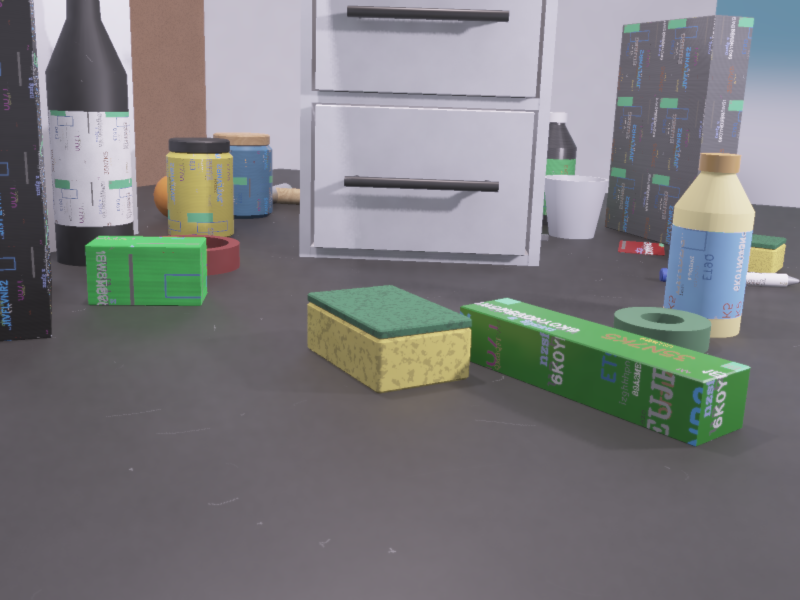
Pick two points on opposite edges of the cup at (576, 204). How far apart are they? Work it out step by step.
Physical span ≈ 8.1 cm
Endpoints: (576, 176), (576, 238)
Span in the image = 238 - 176 = 62 px
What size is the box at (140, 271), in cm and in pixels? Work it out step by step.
Physical span ≈ 9.4 cm
Endpoints: (87, 271), (206, 271)
Span in the image = 206 - 87 = 119 px
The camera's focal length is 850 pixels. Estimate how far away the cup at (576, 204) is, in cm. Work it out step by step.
Distance from the camera = focal length * physical span / span in the image = 850 * 8.1 / 62 = 111.0 cm
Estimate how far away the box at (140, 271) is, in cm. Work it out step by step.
Distance from the camera = focal length * physical span / span in the image = 850 * 9.4 / 119 = 67.1 cm
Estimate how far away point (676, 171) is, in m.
1.065
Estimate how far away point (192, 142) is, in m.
0.965
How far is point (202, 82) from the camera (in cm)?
210.7
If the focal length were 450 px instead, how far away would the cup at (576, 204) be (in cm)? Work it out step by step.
Distance from the camera = focal length * physical span / span in the image = 450 * 8.1 / 62 = 58.8 cm
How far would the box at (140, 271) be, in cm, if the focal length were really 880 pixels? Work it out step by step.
Distance from the camera = focal length * physical span / span in the image = 880 * 9.4 / 119 = 69.5 cm
